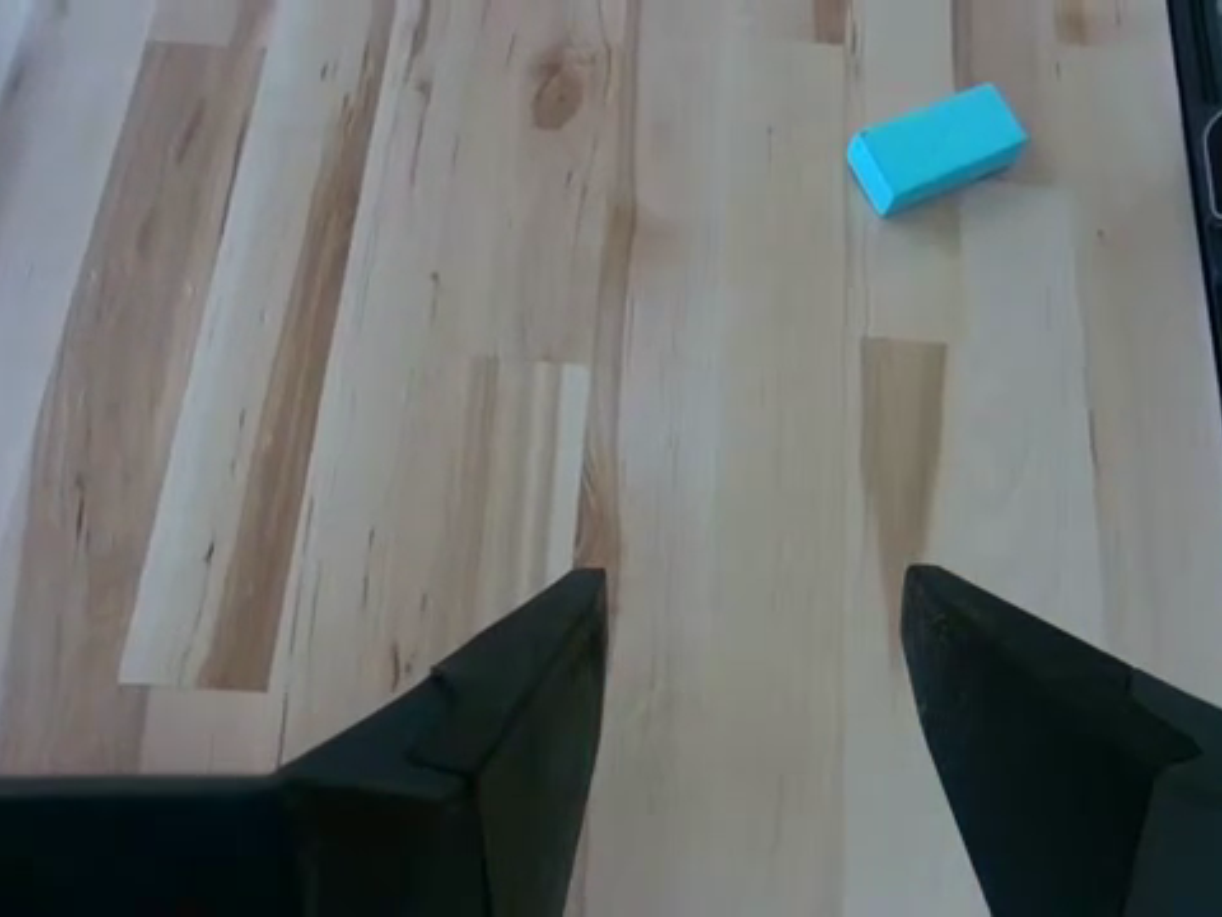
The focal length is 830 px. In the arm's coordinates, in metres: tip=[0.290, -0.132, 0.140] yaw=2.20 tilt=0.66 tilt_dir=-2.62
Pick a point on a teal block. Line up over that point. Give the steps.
Teal block: pixel (930, 151)
Going straight down, the gripper lands at: (686, 679)
Error right in the image ≈ 0.089 m
Error up in the image ≈ 0.186 m
Image right, in the arm's axes = (cos(yaw), sin(yaw)) = (cos(2.20), sin(2.20)) = (-0.589, 0.808)
Image up, in the arm's axes = (-sin(yaw), cos(yaw)) = (-0.808, -0.589)
Move = error right × image right + error up × image up = 0.089 × (-0.589, 0.808) + 0.186 × (-0.808, -0.589) = (-0.203, -0.038) m
Target = tip + move = (0.290, -0.132) + (-0.203, -0.038) = (0.087, -0.170) m
Distance to move = √((-0.203)² + (-0.038)²) = 0.207 m
Lined up already (within 0.02 m)? 0.207 ≥ 0.02, so no
